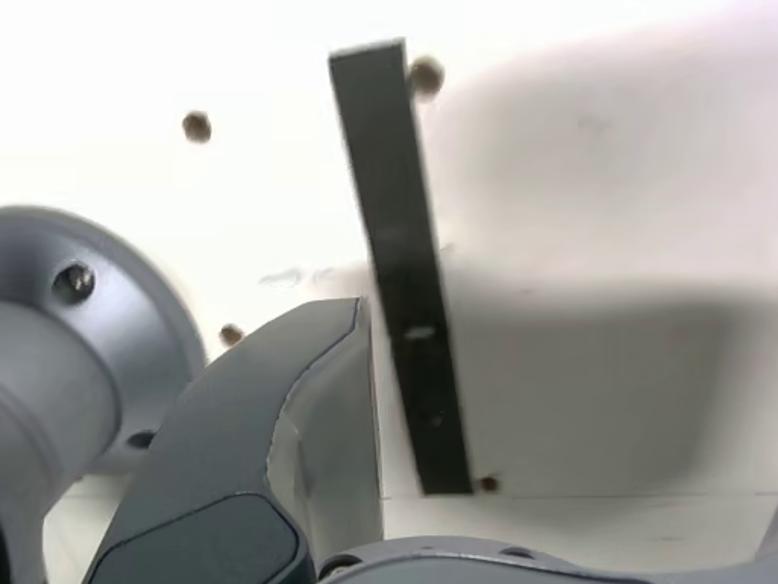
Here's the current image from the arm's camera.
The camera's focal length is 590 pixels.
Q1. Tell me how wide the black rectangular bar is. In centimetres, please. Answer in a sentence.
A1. Width-wise, the black rectangular bar comes in at 1.8 cm.

